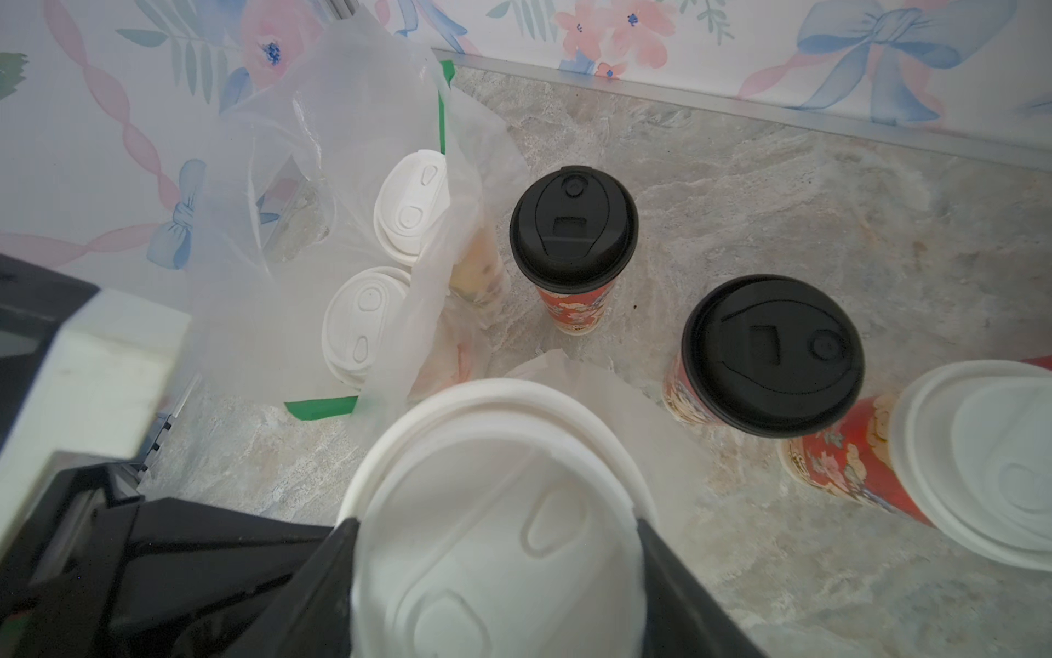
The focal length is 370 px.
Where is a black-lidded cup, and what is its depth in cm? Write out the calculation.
Pixel: (769, 366)
Endpoints: (753, 434), (782, 276)
Size in the image = sqrt((782 - 753)^2 + (434 - 276)^2) = 161 px
True size ≈ 8.8 cm
Distance from the camera = focal length * true size / size in the image = 370 * 8.8 / 161 = 20.2 cm
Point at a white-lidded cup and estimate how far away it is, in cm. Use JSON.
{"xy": [498, 497], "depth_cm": 9.0}
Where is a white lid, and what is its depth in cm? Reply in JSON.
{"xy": [414, 193], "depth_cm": 28.7}
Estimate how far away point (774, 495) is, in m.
0.336
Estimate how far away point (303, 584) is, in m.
0.066
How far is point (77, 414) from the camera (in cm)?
7.9
